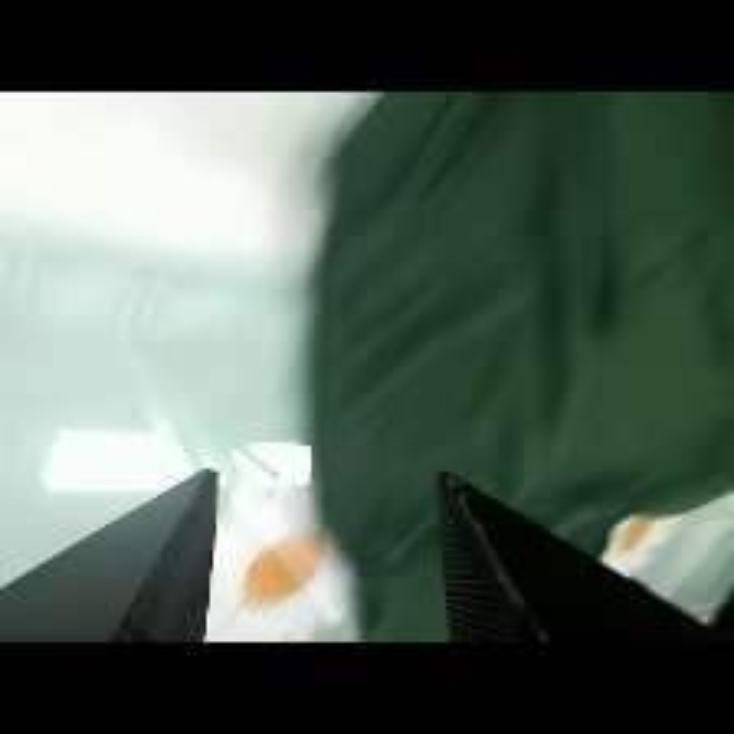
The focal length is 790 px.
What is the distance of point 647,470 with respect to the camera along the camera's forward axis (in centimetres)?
49.1

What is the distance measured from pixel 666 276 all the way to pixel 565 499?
13.7cm

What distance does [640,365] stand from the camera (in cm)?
41.8

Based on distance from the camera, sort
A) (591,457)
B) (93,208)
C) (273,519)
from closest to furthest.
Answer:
(93,208) < (273,519) < (591,457)

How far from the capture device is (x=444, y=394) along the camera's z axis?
332 millimetres

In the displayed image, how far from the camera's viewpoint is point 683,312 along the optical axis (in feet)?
1.362

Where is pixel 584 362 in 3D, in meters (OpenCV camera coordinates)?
(0.119, -0.009, 0.385)

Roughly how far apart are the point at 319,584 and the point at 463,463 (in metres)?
0.087

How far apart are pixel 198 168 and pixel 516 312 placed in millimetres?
165

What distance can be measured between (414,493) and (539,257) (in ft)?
0.386

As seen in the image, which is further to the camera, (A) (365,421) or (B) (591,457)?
(B) (591,457)

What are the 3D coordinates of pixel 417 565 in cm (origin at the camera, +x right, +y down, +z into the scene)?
(3.8, 9.3, 39.2)

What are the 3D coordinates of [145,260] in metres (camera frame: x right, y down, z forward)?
(-0.055, -0.034, 0.223)

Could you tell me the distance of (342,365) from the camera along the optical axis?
28.9cm

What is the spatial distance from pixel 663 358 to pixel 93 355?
1.043ft

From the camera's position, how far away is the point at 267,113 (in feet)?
0.724

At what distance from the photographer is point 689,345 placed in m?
0.439

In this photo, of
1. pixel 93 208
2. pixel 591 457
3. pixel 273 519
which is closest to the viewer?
pixel 93 208

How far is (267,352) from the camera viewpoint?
0.871ft

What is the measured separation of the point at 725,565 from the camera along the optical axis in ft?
2.285

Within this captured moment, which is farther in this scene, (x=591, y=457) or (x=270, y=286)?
(x=591, y=457)

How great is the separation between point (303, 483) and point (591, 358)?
0.165 meters

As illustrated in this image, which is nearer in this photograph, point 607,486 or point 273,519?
point 273,519
